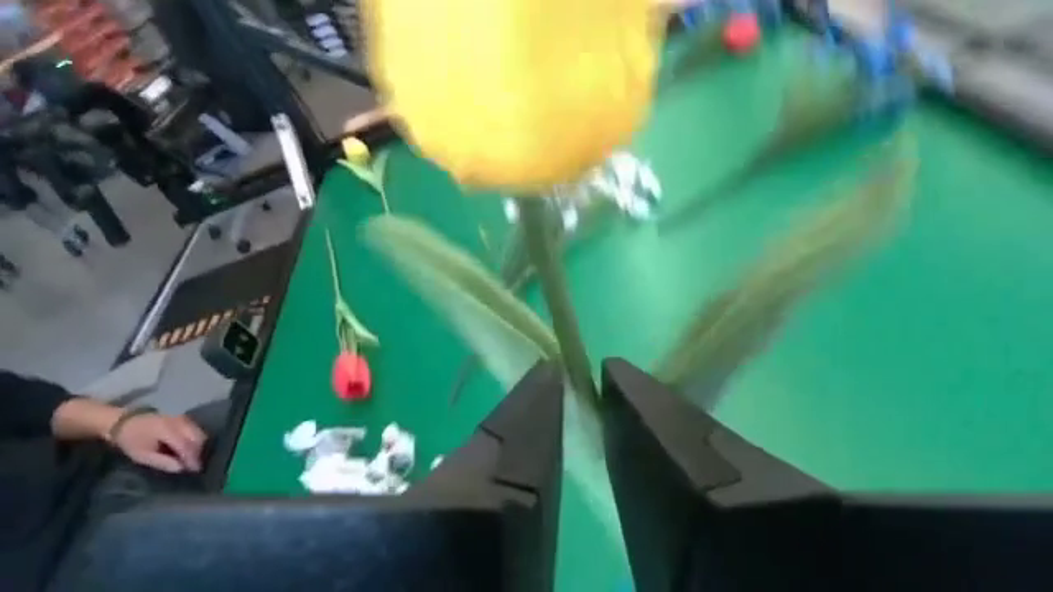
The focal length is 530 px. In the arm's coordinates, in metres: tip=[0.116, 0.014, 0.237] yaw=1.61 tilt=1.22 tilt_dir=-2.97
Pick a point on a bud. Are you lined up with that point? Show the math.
Bud: at (512, 83)
Spot straight below the gripper: (576, 384)
Error right in the image: about 0.009 m (measured in the arm's xy plane; from this camera angle, the point appears left of the landing spot)
Error up in the image: about 0.005 m
Image right, in the arm's axes = (cos(yaw), sin(yaw)) = (cos(1.61), sin(1.61)) = (-0.039, 0.999)
Image up, in the arm's axes = (-sin(yaw), cos(yaw)) = (-0.999, -0.039)
Move = error right * image right + error up * image up = 0.009 * (-0.039, 0.999) + 0.005 * (-0.999, -0.039) = (-0.005, 0.009) m
New position = tip + move = (0.116, 0.014) + (-0.005, 0.009) = (0.111, 0.023) m
Distance to move = sqrt((-0.005)^2 + 0.009^2) = 0.010 m
Lined up (within 0.02 m)? 0.010 < 0.02, so yes
